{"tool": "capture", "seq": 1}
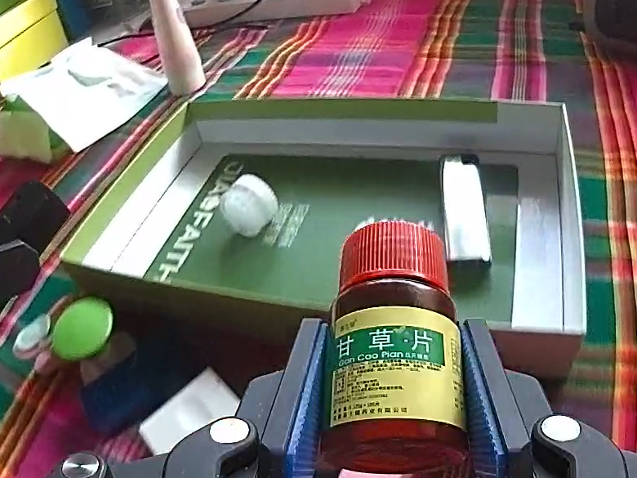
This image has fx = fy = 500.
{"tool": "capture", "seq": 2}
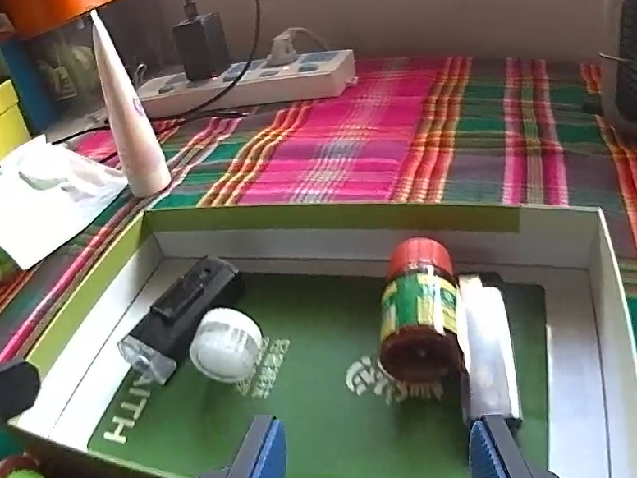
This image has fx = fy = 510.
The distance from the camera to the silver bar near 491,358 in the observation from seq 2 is 18.8 cm.
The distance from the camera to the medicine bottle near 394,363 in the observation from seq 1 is 9.7 cm.
